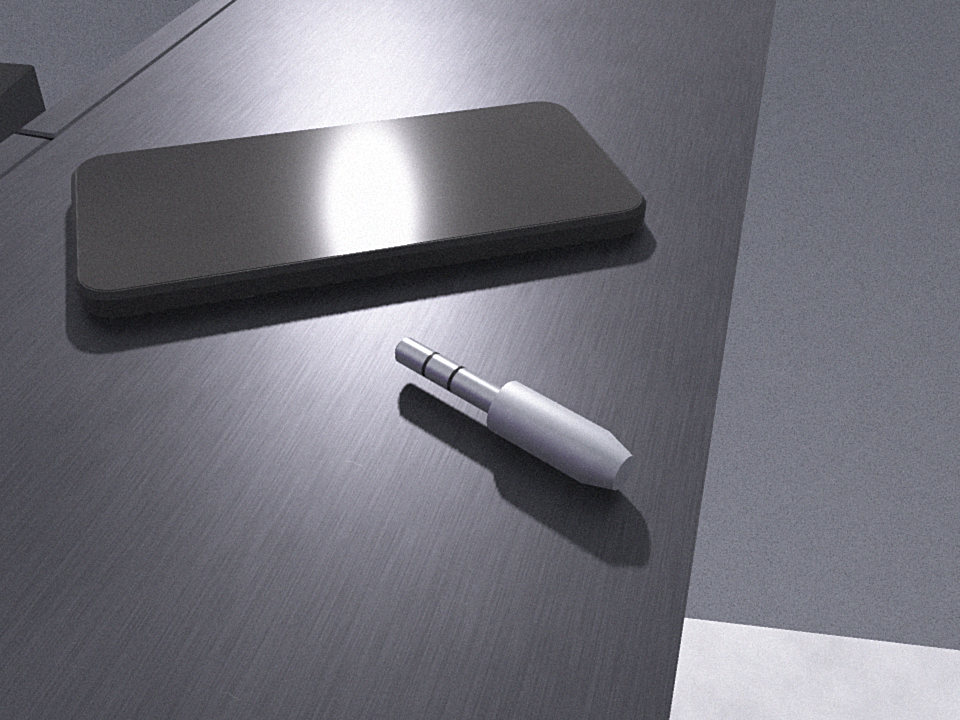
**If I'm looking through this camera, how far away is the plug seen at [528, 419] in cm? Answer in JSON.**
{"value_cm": 20.5}

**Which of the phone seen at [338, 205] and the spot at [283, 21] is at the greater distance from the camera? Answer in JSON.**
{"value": "spot at [283, 21]"}

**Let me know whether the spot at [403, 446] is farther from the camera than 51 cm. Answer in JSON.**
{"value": false}

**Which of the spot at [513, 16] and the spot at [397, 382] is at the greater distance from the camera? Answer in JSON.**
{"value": "spot at [513, 16]"}

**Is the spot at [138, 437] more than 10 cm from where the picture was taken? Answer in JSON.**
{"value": true}

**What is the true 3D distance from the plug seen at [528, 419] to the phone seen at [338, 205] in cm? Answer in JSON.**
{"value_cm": 9.9}

